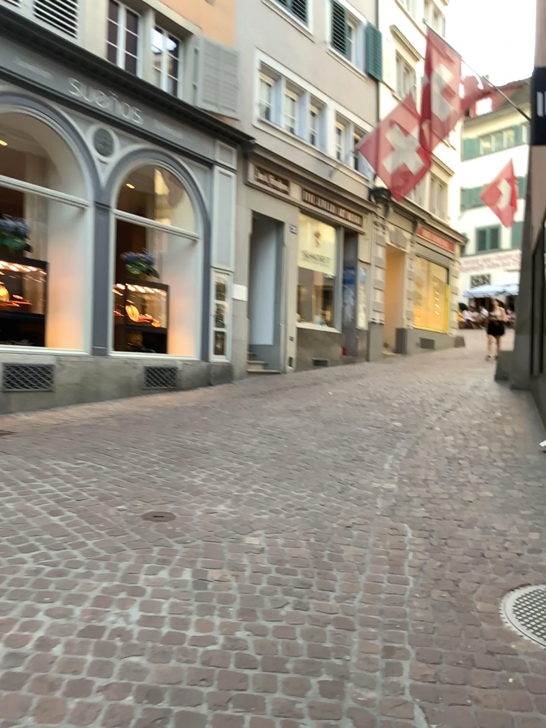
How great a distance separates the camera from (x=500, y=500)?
3.94m

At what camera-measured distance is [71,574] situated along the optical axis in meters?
2.62

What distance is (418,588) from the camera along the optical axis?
2736mm

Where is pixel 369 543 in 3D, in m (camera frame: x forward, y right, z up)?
(3.25, 0.52, -1.00)

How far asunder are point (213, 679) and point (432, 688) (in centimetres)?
73

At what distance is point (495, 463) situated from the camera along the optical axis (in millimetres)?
4828

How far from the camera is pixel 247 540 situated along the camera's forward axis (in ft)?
10.4

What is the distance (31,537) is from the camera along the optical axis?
117 inches

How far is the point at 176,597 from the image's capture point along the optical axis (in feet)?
8.20

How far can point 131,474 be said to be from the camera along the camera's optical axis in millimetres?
4160

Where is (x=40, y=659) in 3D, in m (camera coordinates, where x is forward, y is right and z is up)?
(2.02, -0.77, -1.01)

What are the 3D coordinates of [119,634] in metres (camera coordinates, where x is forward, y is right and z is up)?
(2.20, -0.55, -1.01)

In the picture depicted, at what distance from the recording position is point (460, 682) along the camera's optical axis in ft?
6.75

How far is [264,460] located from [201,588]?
226 centimetres

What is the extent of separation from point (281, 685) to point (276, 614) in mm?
440

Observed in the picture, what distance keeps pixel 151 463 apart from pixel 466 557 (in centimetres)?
237
